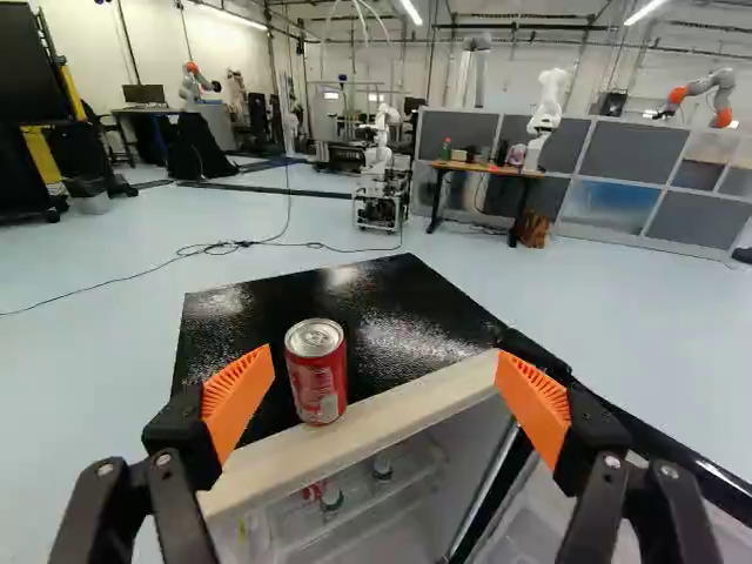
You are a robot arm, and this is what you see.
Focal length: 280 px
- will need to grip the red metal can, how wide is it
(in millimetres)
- 54 millimetres
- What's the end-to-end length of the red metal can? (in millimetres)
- 113 millimetres
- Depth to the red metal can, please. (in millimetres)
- 264 millimetres
